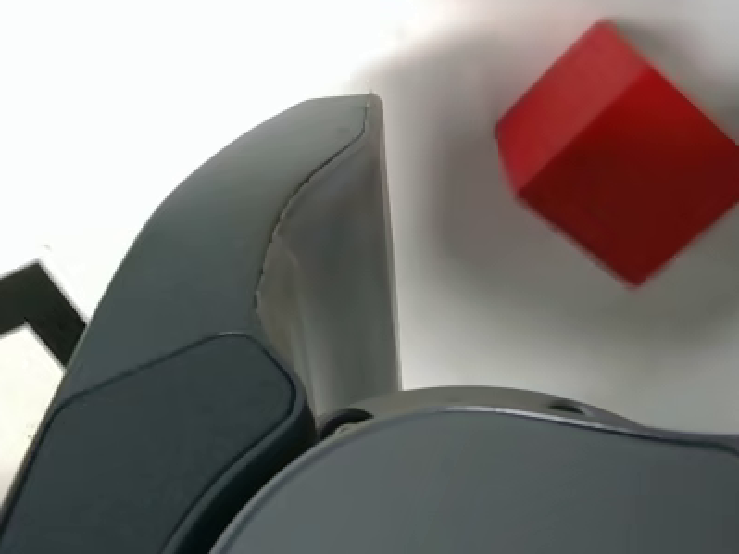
Hey, how wide's the red cube, in cm? A rough figure will do. Digits only.
Answer:
5
At what distance from the camera does the red cube appear, in cm? A rough figure will do. Digits only.
Answer:
15
